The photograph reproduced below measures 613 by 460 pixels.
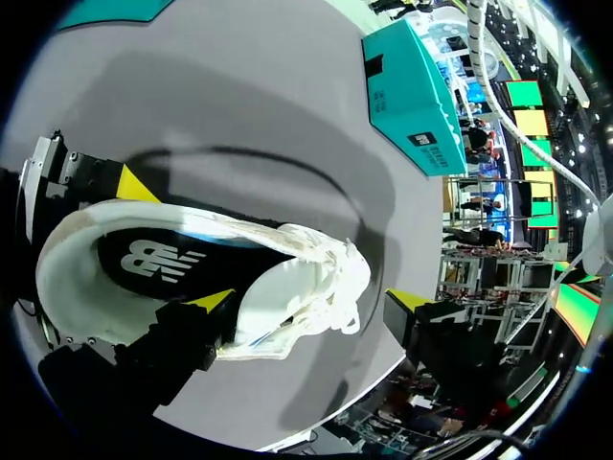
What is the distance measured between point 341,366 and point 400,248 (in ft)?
0.912

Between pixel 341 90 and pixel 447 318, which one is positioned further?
pixel 341 90

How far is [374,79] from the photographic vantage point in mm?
329

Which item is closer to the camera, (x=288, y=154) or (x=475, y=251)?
(x=288, y=154)

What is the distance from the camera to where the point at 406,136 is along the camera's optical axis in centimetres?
35.7

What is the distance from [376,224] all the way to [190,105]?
0.330 metres

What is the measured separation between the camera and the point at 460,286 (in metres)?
1.640

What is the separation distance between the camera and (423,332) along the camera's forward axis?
63mm

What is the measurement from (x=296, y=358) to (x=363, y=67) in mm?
560

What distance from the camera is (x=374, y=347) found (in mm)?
373

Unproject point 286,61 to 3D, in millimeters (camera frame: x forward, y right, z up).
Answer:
(218, -30, 222)

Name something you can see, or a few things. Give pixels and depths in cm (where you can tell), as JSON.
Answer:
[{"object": "bunched tongue", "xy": [288, 288]}, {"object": "dark insole", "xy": [158, 260], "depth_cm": 10.4}]

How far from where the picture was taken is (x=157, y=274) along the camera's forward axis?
0.105 m

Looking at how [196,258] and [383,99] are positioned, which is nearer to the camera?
[196,258]

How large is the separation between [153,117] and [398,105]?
360mm

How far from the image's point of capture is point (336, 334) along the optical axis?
283mm

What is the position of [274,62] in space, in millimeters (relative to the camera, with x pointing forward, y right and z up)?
(205, -45, 209)

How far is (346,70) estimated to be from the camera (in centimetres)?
30.3
